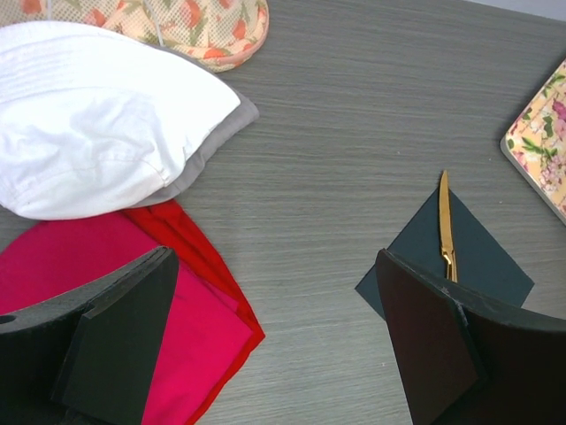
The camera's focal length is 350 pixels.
The lateral offset of the napkin near (x=495, y=270) from the gripper fingertips is 29.4 cm right.
The forward distance from the fingertips along the tool axis to the napkin near (x=495, y=270) is 15.7 cm.
